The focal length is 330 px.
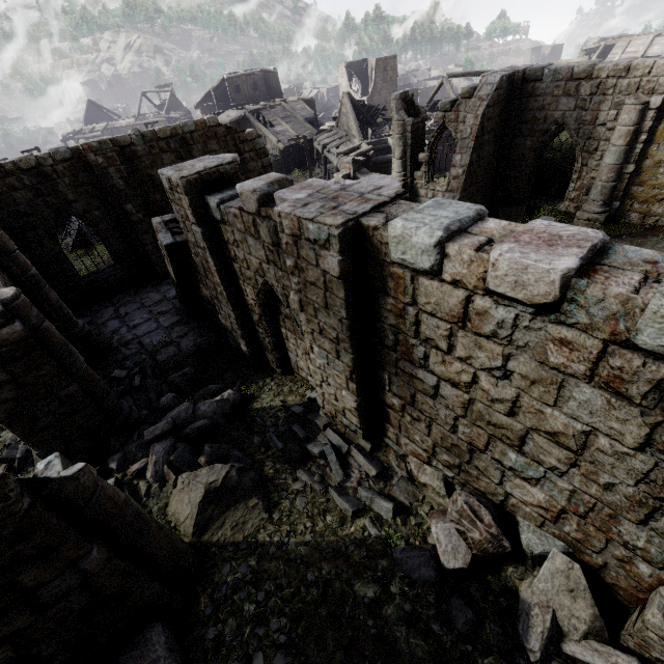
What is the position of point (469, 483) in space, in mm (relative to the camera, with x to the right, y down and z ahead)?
(2103, 2325, 5078)

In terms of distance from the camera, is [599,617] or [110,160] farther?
[110,160]

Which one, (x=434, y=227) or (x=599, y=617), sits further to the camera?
(x=599, y=617)

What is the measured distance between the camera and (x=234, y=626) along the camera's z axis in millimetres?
4668

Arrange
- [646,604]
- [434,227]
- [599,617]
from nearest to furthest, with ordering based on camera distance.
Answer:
1. [434,227]
2. [646,604]
3. [599,617]

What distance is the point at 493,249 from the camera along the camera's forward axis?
2.88 m

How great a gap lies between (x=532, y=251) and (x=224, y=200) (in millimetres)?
5880

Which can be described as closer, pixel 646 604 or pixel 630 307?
pixel 630 307

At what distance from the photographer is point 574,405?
10.0 feet

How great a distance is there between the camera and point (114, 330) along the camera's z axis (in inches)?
536

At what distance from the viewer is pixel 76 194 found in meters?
13.6

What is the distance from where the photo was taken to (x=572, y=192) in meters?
14.1

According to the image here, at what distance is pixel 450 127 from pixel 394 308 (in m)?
16.4

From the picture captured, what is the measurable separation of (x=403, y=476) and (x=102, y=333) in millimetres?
13313

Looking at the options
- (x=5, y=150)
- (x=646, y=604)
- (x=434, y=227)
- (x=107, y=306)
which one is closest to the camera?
(x=434, y=227)

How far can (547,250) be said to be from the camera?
8.80ft

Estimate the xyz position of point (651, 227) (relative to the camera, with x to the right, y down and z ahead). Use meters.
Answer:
(12.07, -3.95, 12.56)

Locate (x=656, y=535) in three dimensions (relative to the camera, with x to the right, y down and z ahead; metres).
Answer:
(3.06, 1.92, 3.13)

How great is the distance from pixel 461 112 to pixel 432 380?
54.2 feet

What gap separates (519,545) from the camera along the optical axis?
4590 millimetres

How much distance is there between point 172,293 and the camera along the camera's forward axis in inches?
601

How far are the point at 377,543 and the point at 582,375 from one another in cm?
411

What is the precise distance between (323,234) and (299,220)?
454 mm
